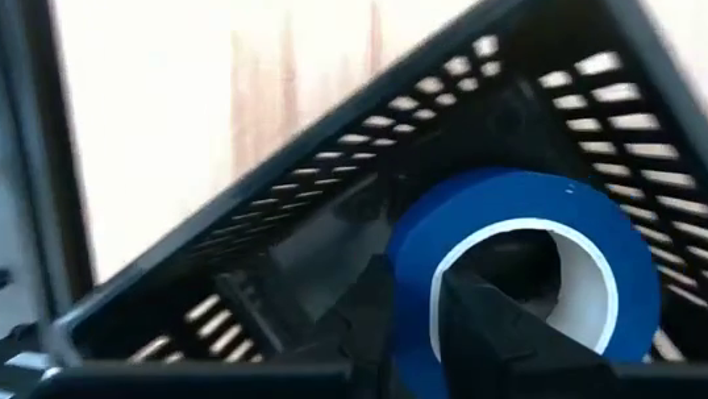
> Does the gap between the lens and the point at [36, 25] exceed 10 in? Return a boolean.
false
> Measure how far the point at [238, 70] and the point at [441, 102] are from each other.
2.7 in
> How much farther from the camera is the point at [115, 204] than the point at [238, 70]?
1.0 in
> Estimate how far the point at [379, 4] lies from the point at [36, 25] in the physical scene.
5.0 in
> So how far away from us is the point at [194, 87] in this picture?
5.9 in
